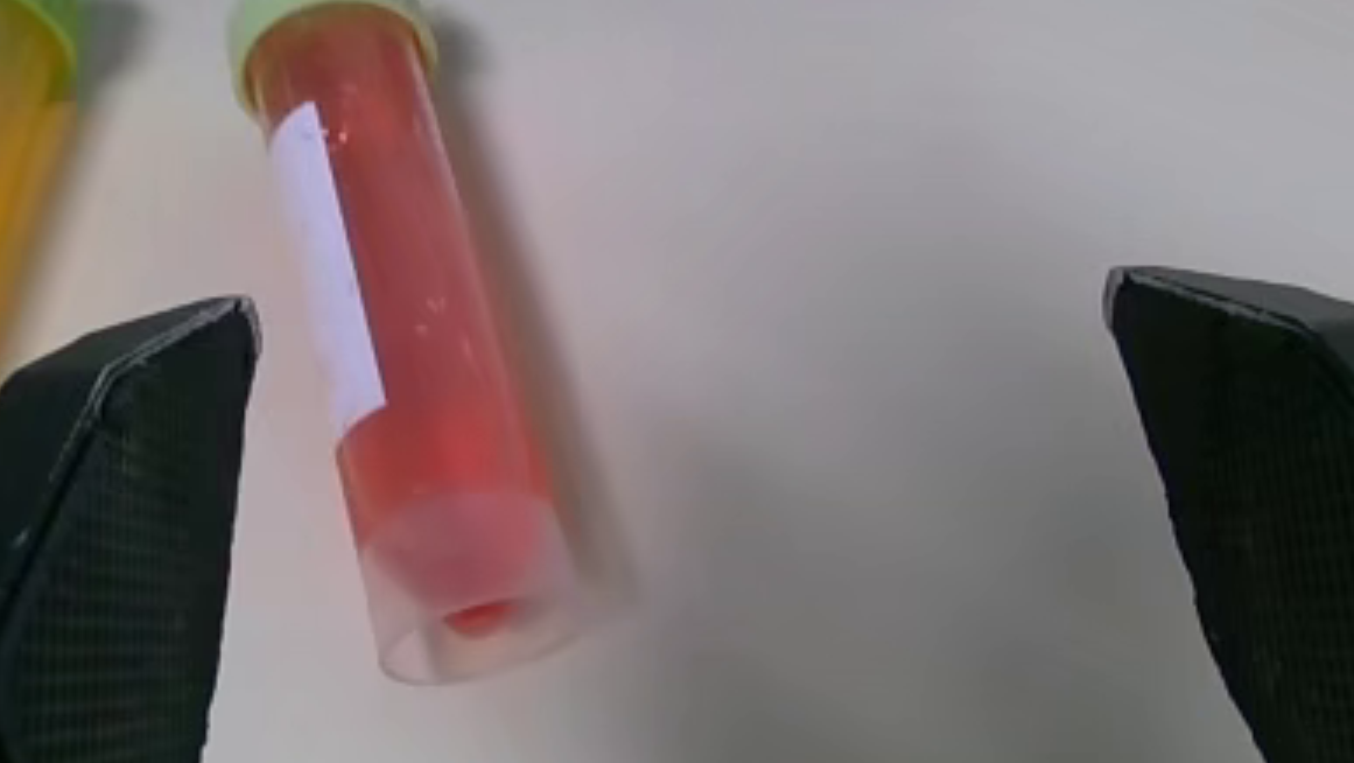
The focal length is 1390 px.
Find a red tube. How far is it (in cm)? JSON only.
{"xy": [411, 330], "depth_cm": 20.2}
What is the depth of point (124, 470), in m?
0.077
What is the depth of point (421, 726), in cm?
19.0
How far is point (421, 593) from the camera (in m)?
0.187
